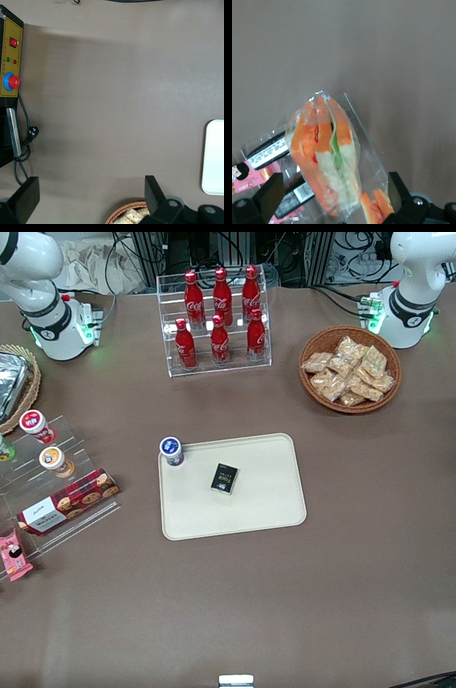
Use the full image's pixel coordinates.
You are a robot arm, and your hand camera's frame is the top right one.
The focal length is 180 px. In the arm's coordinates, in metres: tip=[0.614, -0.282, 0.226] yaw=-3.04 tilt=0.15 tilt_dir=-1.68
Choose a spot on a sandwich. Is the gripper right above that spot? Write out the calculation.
Sandwich: at (325, 158)
Where the gripper would land: (337, 171)
Offset right in the picture: about -0.009 m
Offset up in the picture: about 0.016 m
Picture right, in the arm's axes = (cos(yaw), sin(yaw)) = (cos(-3.04), sin(-3.04)) = (-0.995, -0.101)
Picture up, in the arm's axes = (-sin(yaw), cos(yaw)) = (0.101, -0.995)
Move = offset right * picture right + offset up * picture up = -0.009 * (-0.995, -0.101) + 0.016 * (0.101, -0.995) = (0.011, -0.015) m
New position = tip + move = (0.614, -0.282) + (0.011, -0.015) = (0.625, -0.297) m
Distance to move = sqrt(0.011^2 + (-0.015)^2) = 0.019 m
Lined up (within 0.02 m)? 0.019 < 0.02, so yes
